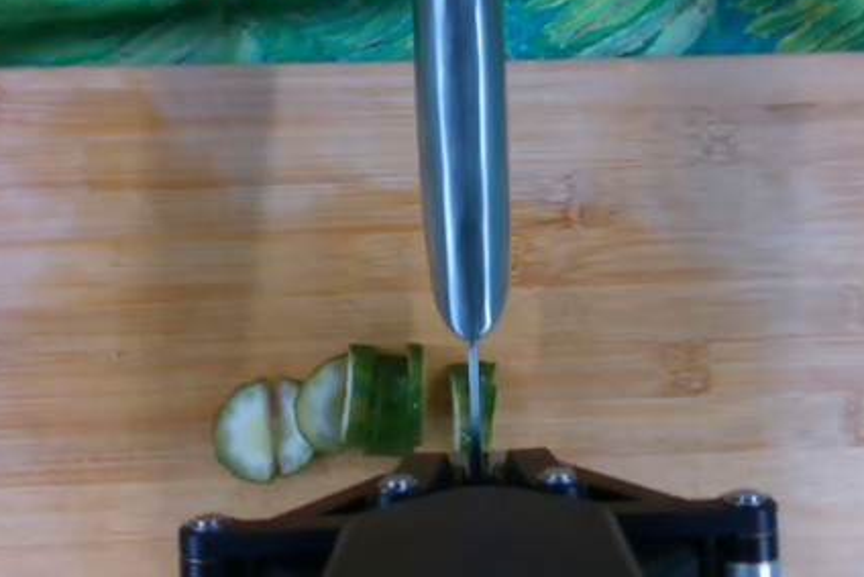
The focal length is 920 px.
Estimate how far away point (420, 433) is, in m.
0.307
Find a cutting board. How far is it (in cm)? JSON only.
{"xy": [168, 208], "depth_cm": 31.0}
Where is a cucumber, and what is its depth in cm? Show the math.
Location: (322, 396)
Edge pixels: (317, 451), (323, 363)
Apparent size = √((323 - 317)² + (451 - 363)²) = 88 px
Actual size ≈ 2.9 cm
Distance = focal length × actual size / apparent size = 920 × 2.9 / 88 = 30.3 cm
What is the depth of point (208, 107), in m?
0.309
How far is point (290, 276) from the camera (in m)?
0.313
